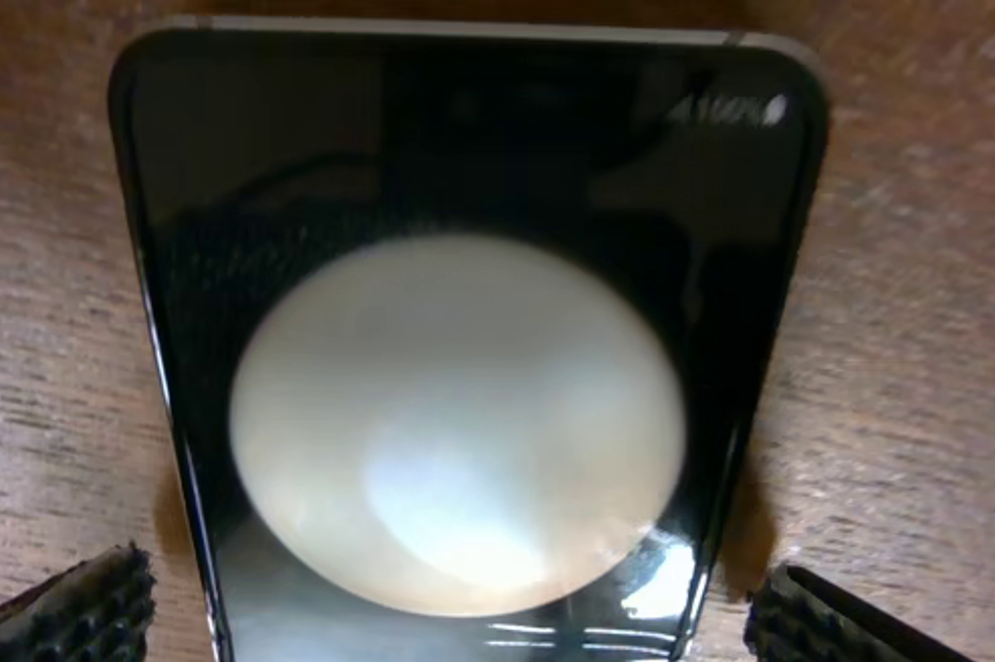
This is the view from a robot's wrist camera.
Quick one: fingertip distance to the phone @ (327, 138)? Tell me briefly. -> Distance is 6.5 centimeters.
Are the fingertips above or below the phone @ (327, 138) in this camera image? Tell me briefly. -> In the camera image, the fingertips are below the phone @ (327, 138).
